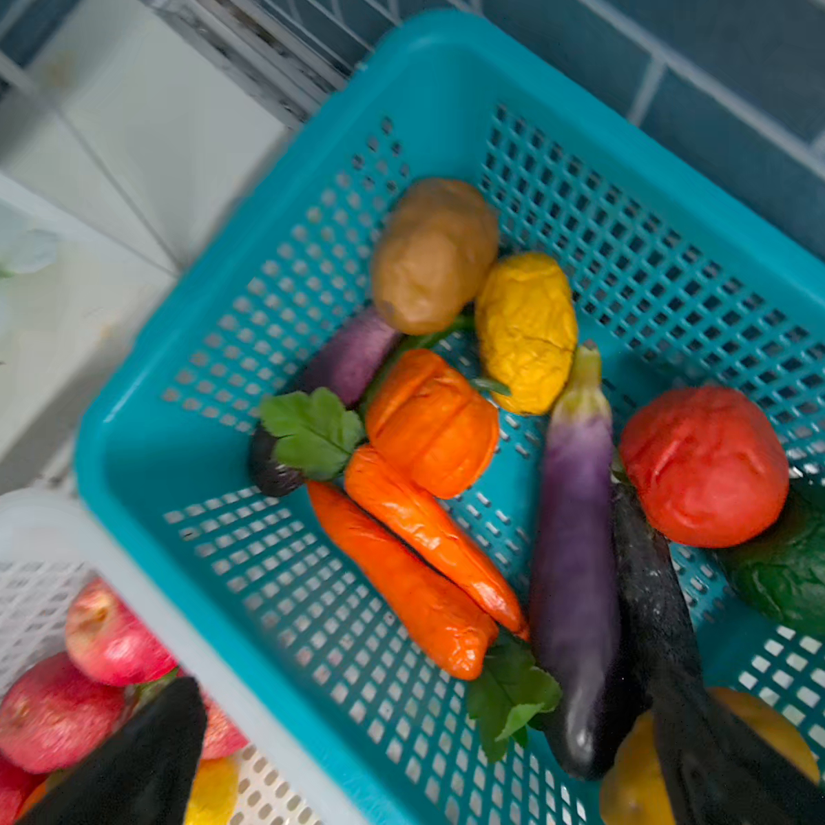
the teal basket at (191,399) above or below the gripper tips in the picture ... above
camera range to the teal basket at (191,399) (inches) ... 9
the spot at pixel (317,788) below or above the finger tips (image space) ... below
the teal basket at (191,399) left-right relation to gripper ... left
